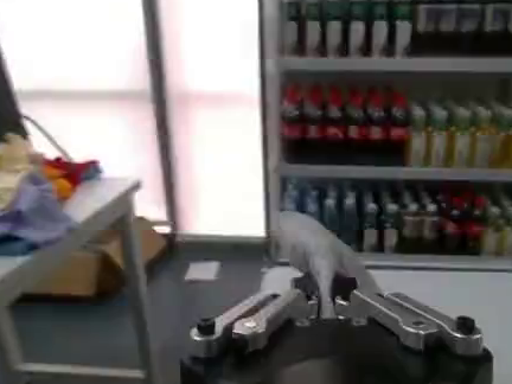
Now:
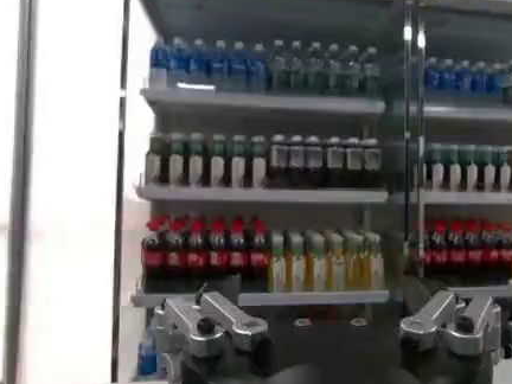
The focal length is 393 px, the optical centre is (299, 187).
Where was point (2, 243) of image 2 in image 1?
[147, 114]
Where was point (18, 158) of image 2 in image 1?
[149, 25]
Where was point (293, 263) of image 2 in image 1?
[434, 138]
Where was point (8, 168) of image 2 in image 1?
[142, 36]
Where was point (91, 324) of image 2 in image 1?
[230, 181]
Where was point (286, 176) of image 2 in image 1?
[434, 41]
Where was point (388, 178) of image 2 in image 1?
out of view
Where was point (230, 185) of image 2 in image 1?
[370, 54]
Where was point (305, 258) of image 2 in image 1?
[447, 134]
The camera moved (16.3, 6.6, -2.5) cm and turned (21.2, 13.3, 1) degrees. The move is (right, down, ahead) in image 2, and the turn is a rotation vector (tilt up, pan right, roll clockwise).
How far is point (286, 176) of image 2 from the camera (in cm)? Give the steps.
Match in image 1: (434, 41)
Lens distortion: small
With the camera's turn undone = (434, 41) rotated by (-21.2, -13.3, -1) degrees = (331, 195)
Disparity in x = 331 - 286 = 45 px
Pixels from centre = 331 - 299 = 32 px
Depth = (focal length * move right - pixels from centre * move ahead) / disparity = (393 * 16.3 - 32 * (-2.5)) / 45 = (6405.9 - (-80)) / 45 = 6485.9 / 45 = 144.1 cm
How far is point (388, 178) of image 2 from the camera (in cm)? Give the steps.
Match in image 1: out of view, so can't triangulate
Depth: about 147.2 cm
